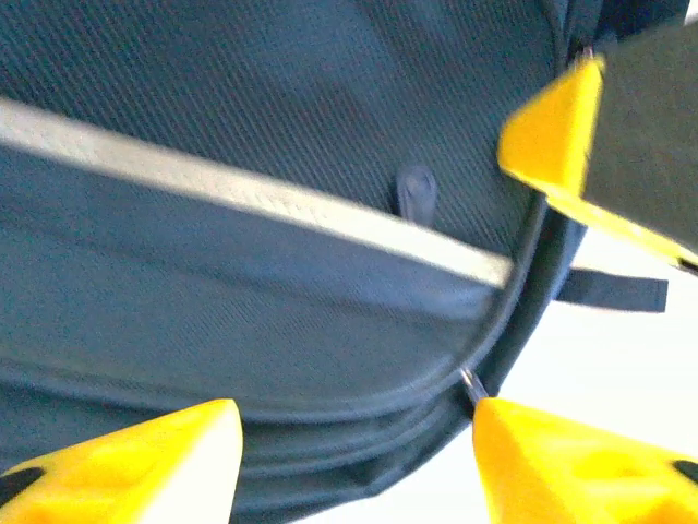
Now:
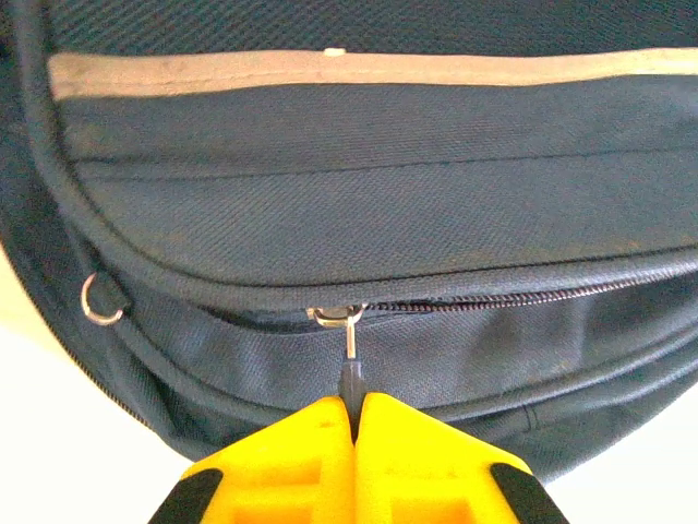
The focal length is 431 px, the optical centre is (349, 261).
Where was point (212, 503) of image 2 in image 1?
on the gripper
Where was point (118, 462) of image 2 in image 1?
out of view
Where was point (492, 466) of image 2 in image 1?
on the gripper
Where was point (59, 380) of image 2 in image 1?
out of view
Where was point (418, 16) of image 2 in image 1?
out of view
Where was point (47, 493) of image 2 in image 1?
out of view
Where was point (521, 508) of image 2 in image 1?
on the gripper
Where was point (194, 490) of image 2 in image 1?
on the gripper
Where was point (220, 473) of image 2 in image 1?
on the gripper
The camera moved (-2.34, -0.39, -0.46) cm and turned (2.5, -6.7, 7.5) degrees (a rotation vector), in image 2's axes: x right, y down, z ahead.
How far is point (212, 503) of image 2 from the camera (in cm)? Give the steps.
Match in image 1: it moves with the camera, so can't triangulate
Depth ≈ 5.6 cm
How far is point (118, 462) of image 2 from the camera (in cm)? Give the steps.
Match in image 1: out of view, so can't triangulate
Depth ≈ 20.4 cm
